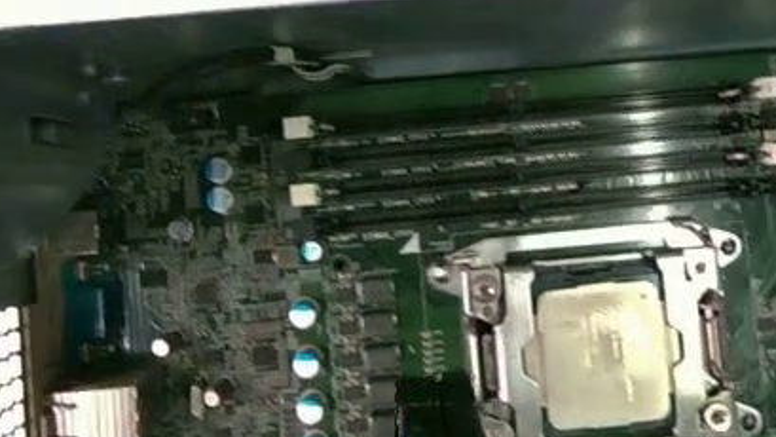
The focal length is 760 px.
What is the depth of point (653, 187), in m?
0.244
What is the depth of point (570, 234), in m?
0.242
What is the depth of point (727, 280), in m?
0.244
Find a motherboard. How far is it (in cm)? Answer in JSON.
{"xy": [712, 268], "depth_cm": 24.0}
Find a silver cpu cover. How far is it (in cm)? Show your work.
Pixel: (594, 325)
Endpoints: (469, 365), (723, 335)
Apparent size = sqrt((723 - 469)^2 + (365 - 335)^2) = 256 px
Real size: about 8.1 cm
Depth = focal length * real size / apparent size = 760 * 8.1 / 256 = 24.0 cm
